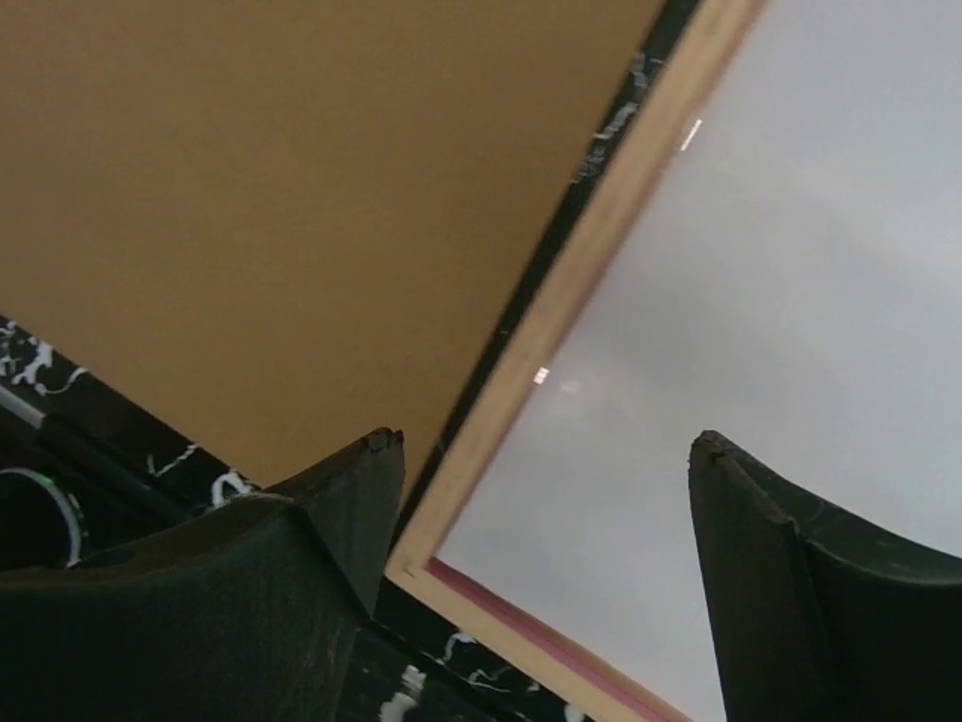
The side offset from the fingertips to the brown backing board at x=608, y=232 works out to 2.1 cm right.
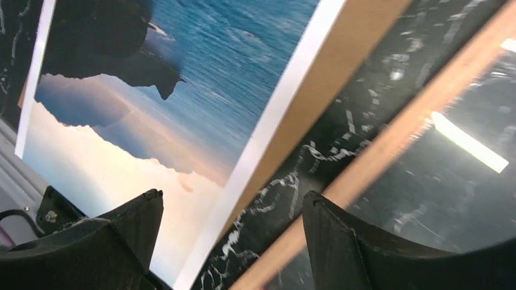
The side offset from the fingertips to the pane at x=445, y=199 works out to 15.3 cm right.
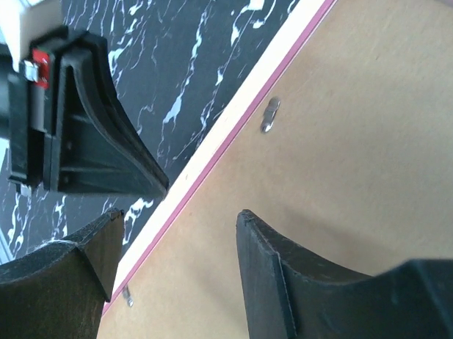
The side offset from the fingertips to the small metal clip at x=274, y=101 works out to 6.2 cm right.
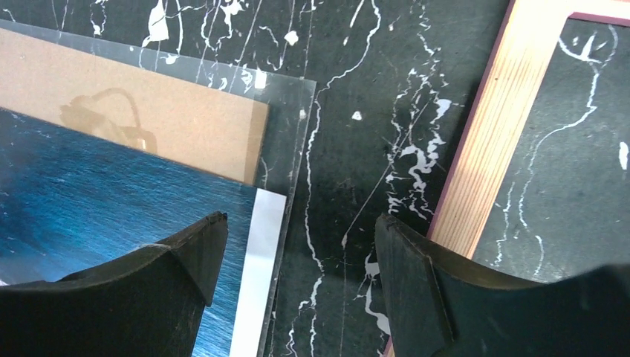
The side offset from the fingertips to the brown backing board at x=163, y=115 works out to 7.6 cm left.
